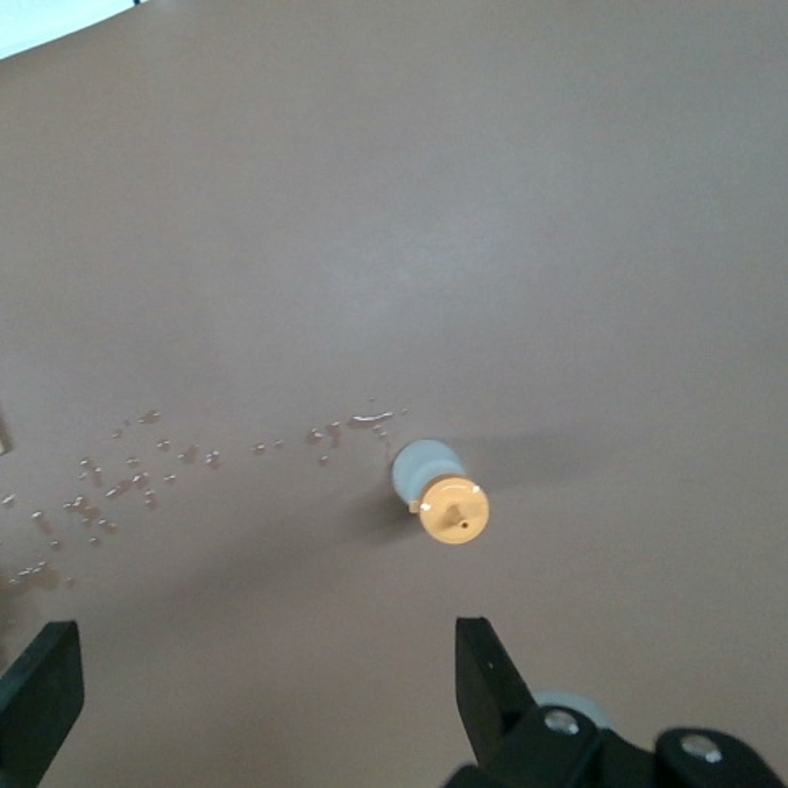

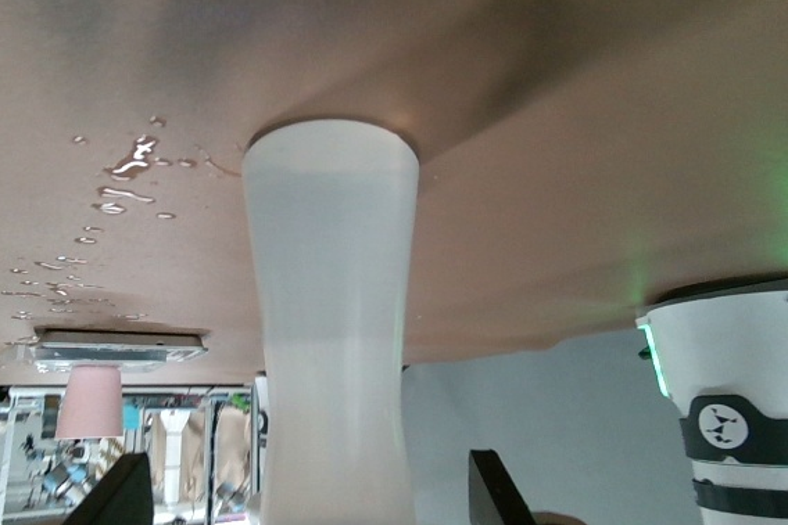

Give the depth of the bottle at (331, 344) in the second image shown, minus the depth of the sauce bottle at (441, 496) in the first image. -32 cm
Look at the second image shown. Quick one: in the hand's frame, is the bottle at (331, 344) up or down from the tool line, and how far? 3 cm up
